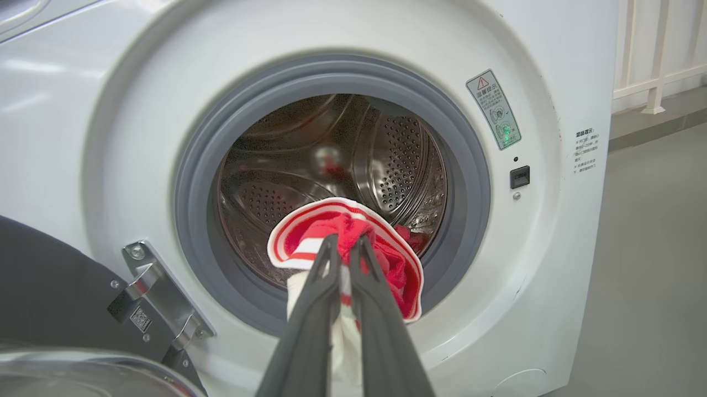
Tell me whether the perforated steel drum at (386,160) is closer to the camera than the door hinge bracket at (149,287). Answer yes or no.
=> no
Could you estimate how far the warning sticker at (494,109) is from the camera? (in millimeters) Leave out the unit.
=> 246
Looking at this photo, what's the depth of pixel (230,105)? (in millimeters) Leave out the unit.
=> 206
What distance separates pixel (560,260) from the camera? (in millimeters) Leave out the unit.
=> 313
